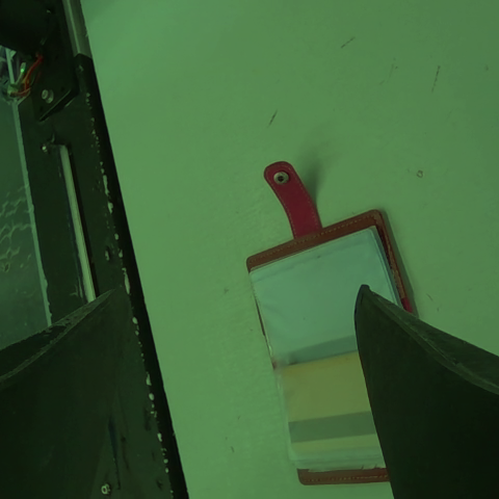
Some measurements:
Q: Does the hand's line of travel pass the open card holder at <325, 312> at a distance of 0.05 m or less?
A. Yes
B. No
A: B. No
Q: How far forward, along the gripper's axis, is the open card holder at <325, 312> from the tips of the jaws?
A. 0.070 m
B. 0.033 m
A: A. 0.070 m
